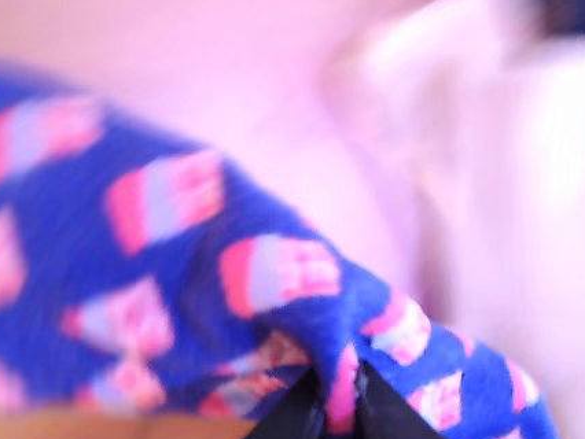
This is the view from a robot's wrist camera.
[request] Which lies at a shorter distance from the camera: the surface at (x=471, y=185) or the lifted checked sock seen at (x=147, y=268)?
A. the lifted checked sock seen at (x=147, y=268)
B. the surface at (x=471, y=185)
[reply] A
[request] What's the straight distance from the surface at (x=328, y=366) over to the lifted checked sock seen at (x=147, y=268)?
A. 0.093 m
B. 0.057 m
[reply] B
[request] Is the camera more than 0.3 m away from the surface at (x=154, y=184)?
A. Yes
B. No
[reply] B
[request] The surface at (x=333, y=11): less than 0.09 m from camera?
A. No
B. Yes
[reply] A
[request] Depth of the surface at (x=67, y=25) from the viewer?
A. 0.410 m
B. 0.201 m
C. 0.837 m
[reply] B
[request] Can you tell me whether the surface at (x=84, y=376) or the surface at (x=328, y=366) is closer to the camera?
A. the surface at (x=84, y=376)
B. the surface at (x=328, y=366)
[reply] B
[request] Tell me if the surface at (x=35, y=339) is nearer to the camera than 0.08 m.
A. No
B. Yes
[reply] A
